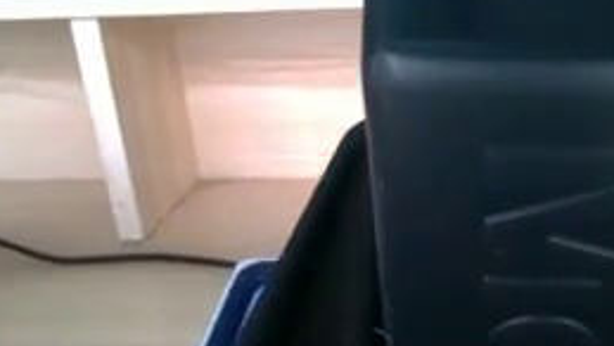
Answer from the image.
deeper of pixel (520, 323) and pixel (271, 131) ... pixel (271, 131)
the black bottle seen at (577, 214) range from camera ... 63 mm
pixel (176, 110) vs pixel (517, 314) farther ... pixel (176, 110)
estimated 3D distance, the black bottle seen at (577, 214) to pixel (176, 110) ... 544 mm
